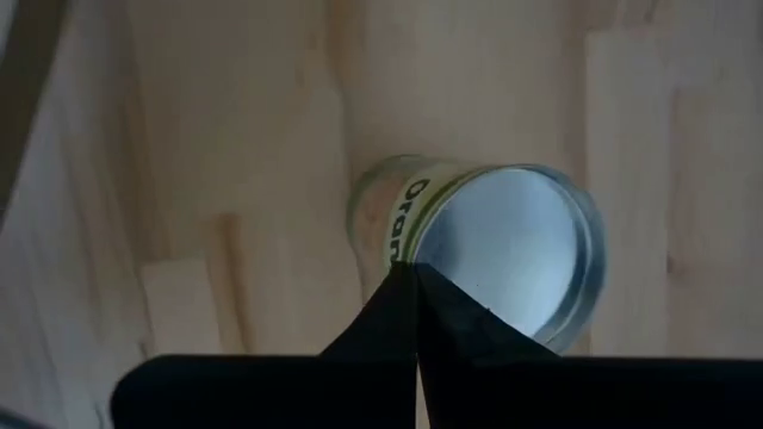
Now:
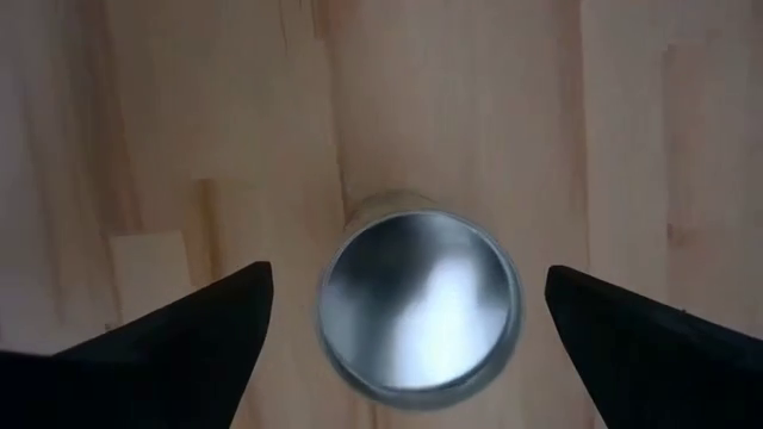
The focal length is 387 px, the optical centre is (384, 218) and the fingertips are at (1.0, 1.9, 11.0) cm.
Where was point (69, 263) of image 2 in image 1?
[105, 290]
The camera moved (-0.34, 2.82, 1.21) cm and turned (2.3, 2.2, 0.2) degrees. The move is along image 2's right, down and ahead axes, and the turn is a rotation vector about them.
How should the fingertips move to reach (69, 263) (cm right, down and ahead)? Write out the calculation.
Same point in image 1: (105, 290)
Lens distortion: small
Without the rotation = (105, 290) rotated by (-2.3, -2.2, -0.2) degrees = (80, 310)
Parallax in y = 310 - 263 = 47 px
Pixels from centre = 310 - 218 = 92 px
Depth = (focal length * move down - pixels from centre * move ahead) / parallax = (387 * 2.82 - 92 * 1.21) / 47 = (1091.34 - 111.32) / 47 = 980.02 / 47 = 20.9 cm
Right of the camera ≈ -17.2 cm
Down from the camera ≈ 2.5 cm
From the fingertips = (right, down, depth) - fingertips = (-17.2, 2.5, 20.9) - (1.0, 1.9, 11.0) = (-18.2, 0.6, 9.9) cm
Would closing now pinch that exact spot? no
